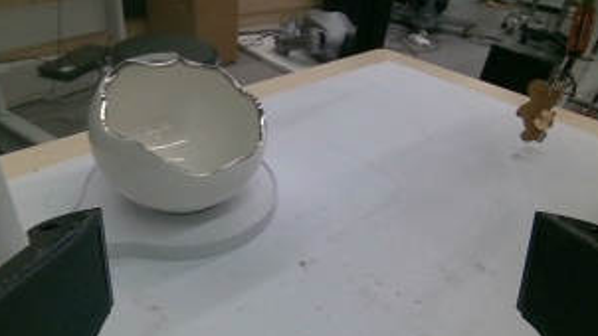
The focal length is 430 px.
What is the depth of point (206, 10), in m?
2.212
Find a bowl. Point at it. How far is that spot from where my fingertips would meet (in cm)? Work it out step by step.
Where the fingertips would meet: at (308, 232), depth ≈ 11.4 cm
Bowl: at (177, 149), depth ≈ 38.1 cm
Forward = object depth - fingertip depth = 38.1 - 11.4 = 26.7 cm
Right of the fingertips ≈ -9.3 cm
Down from the fingertips ≈ -5.6 cm
Distance = √(forward² + right² + down²) = √(26.7² + (-9.3)² + (-5.6)²) = 28.8 cm
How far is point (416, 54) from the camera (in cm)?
293.1
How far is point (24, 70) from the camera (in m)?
2.206
